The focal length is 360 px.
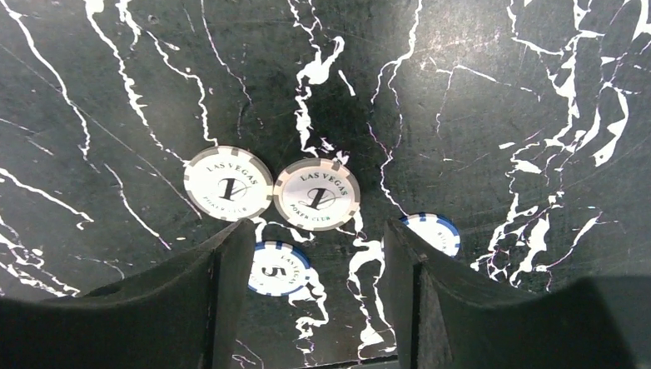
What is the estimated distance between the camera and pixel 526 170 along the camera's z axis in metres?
0.159

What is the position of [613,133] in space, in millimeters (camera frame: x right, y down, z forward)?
(122, -21, 148)

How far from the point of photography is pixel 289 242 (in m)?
0.187

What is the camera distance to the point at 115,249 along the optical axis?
192 millimetres

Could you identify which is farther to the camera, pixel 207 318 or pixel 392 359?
pixel 392 359

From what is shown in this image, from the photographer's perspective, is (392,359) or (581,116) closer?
(581,116)

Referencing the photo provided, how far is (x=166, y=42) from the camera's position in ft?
0.433

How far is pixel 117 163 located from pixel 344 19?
0.116m

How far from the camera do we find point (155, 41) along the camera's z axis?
0.132m

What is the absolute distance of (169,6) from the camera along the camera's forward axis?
125 millimetres

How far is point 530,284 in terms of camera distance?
0.662 feet

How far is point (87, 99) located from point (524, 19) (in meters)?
0.168

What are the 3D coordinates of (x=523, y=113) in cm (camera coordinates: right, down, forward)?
(8.1, -2.9, 14.4)

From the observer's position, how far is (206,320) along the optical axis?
0.309ft

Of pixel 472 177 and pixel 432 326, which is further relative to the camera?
pixel 472 177

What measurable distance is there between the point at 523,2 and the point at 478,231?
0.105 m

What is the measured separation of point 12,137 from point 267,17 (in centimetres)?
12.3
